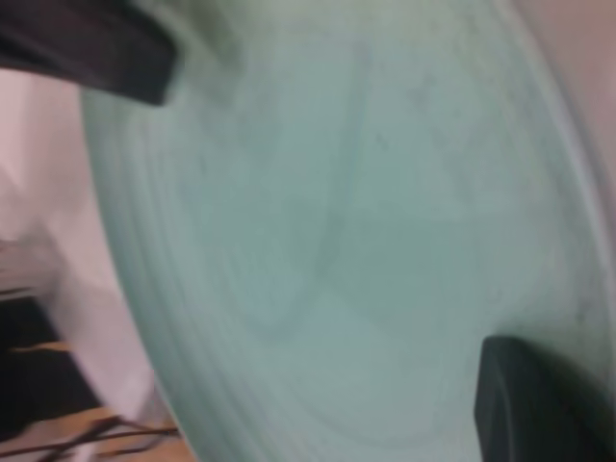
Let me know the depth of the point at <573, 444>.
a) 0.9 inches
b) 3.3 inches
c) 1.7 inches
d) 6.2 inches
b
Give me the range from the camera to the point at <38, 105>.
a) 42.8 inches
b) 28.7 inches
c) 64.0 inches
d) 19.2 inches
d
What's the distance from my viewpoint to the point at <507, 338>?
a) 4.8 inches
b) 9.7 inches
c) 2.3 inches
a
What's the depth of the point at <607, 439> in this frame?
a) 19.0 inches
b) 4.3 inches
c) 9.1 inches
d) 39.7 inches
b
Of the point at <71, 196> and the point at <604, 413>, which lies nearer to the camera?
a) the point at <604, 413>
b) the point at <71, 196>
a
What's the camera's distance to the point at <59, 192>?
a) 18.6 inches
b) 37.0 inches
a
